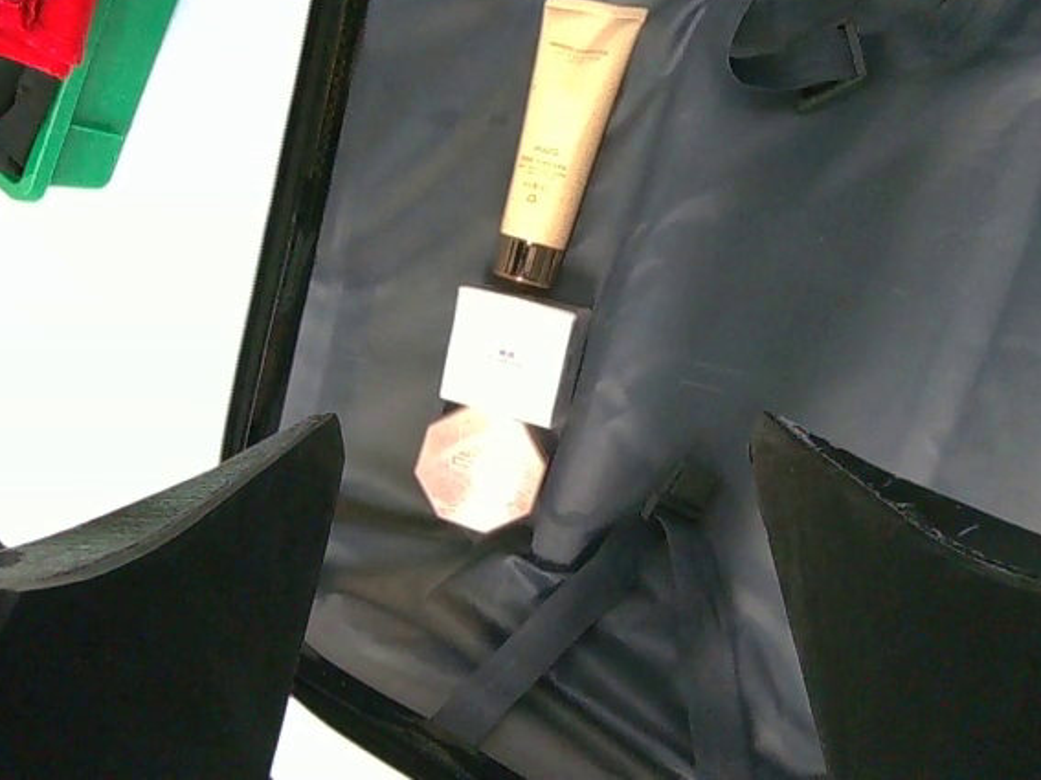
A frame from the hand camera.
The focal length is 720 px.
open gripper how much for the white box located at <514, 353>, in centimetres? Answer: Probably around 6.4 cm.
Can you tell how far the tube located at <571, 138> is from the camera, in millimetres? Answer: Its depth is about 353 mm.
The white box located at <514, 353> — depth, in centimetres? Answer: About 34.2 cm from the camera.
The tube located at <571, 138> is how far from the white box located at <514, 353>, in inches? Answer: Looks like 4.3 in.
